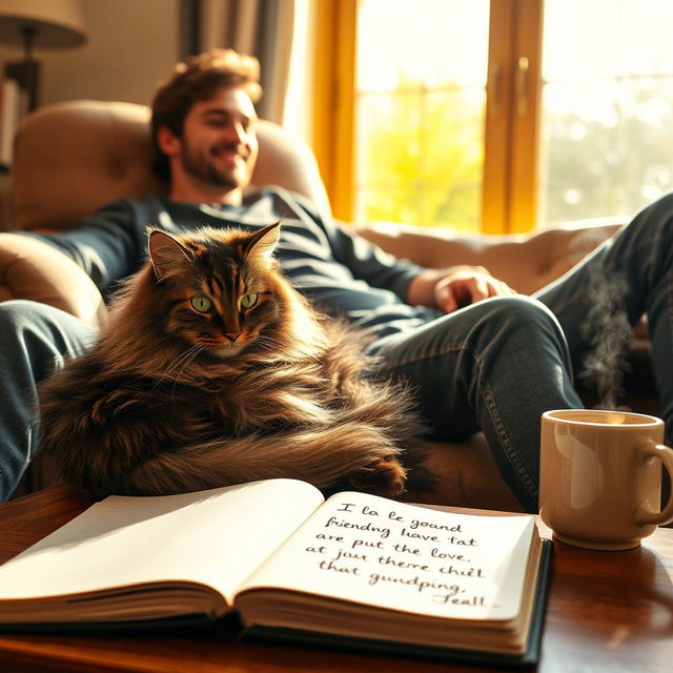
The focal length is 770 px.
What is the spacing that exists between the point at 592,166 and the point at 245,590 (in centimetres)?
282

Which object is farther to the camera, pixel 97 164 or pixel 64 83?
pixel 64 83

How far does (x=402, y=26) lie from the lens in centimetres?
324

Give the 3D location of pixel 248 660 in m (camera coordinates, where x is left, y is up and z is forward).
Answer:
(0.07, -0.24, 0.57)

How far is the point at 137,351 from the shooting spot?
104cm

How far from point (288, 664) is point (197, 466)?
1.28 feet

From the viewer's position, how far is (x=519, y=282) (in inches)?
88.5

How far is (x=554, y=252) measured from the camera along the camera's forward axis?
2.28m

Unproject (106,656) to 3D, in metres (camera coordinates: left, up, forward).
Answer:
(0.17, -0.24, 0.57)

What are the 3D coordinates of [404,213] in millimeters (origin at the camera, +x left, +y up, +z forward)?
(-296, 535, 3359)

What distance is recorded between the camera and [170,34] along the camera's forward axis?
10.8ft

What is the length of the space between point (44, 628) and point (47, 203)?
176 centimetres

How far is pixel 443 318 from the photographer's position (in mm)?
1442

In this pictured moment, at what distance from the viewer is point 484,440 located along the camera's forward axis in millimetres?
1470

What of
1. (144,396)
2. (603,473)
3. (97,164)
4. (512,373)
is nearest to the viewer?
(603,473)

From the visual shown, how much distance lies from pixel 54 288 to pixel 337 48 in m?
2.27

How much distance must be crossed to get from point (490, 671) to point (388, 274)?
162 cm

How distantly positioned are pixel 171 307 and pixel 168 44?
8.60 ft

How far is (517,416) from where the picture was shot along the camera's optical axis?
1.19m

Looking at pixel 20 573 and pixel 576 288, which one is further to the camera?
pixel 576 288

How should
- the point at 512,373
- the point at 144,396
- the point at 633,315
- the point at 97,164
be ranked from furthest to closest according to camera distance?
the point at 97,164
the point at 633,315
the point at 512,373
the point at 144,396

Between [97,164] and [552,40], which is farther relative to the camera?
[552,40]

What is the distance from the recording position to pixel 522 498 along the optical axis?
1.19m
